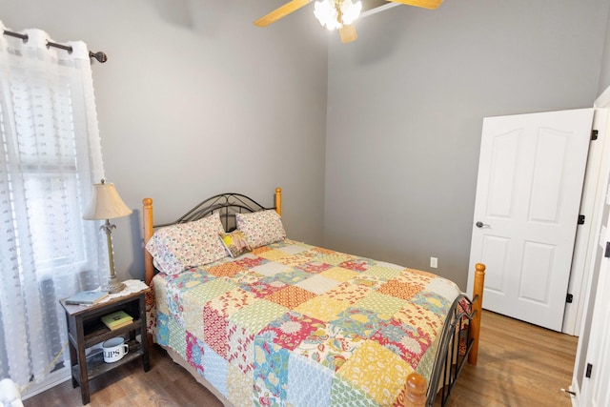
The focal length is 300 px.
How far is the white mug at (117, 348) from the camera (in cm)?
208.2
